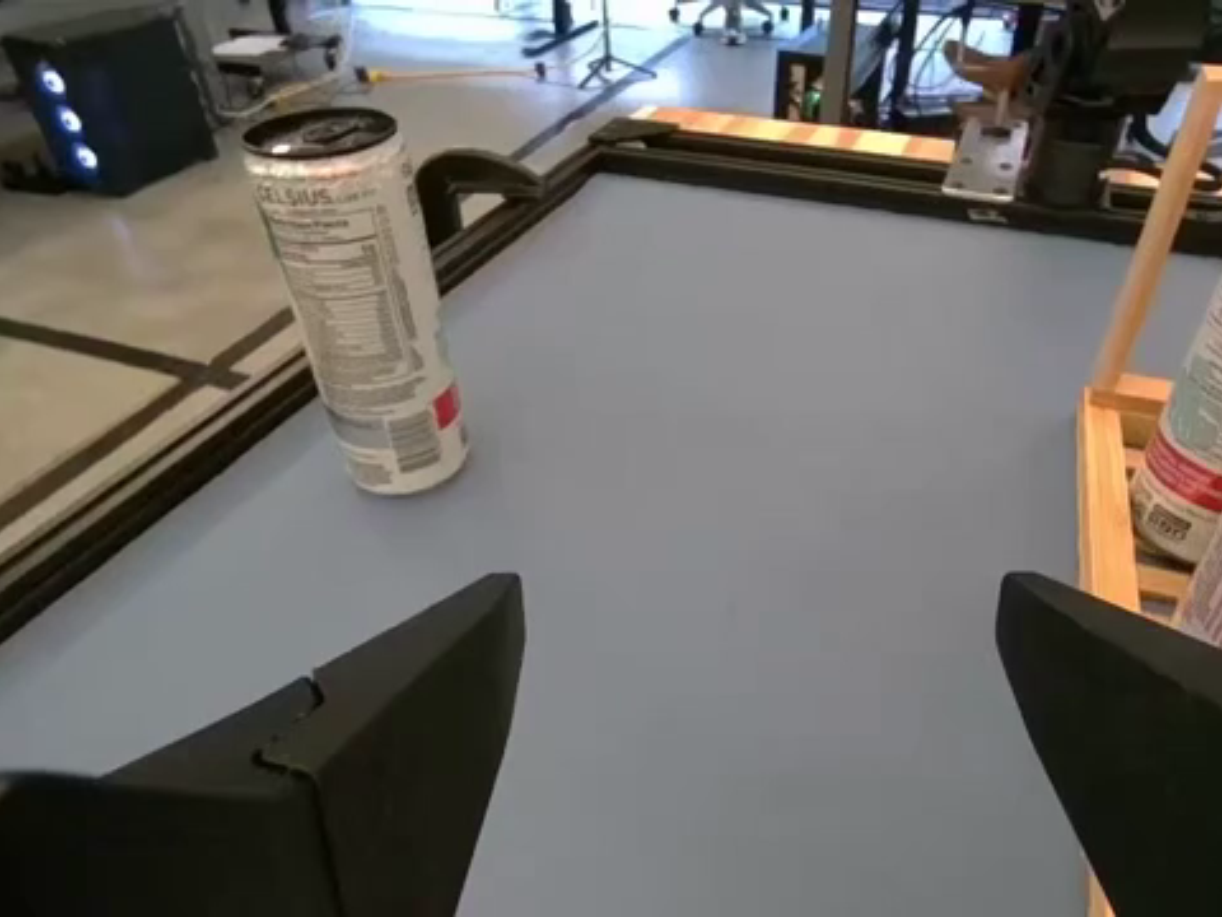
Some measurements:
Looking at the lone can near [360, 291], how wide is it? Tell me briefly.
The lone can near [360, 291]: about 0.057 m.
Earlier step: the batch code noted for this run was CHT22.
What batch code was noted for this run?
The batch code noted was CHT22.
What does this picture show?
A black two-fingered gripper is held over a grey-blue tabletop with a tall white Celsius can on the left and a wooden rack holding cans on the right, with a workshop-like room behind.
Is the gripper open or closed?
It is open.
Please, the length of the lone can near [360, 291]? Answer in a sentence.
My estimate is 0.163 m.
